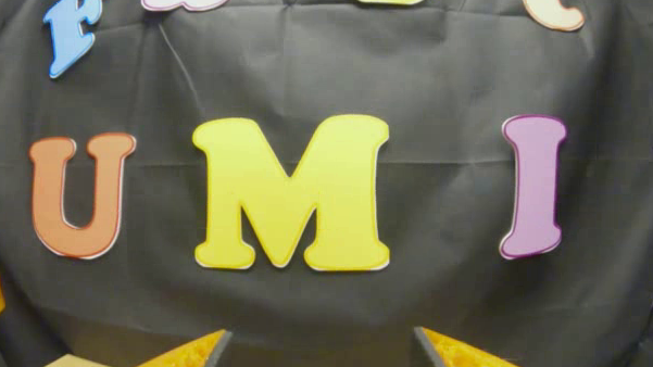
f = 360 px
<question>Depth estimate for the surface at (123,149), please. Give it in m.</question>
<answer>Estimated at 0.569m.</answer>
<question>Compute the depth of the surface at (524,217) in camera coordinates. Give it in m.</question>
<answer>Maybe 0.557m.</answer>
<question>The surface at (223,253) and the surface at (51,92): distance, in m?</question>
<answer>It's about 0.588m.</answer>
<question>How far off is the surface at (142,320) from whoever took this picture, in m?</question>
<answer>0.556m or so.</answer>
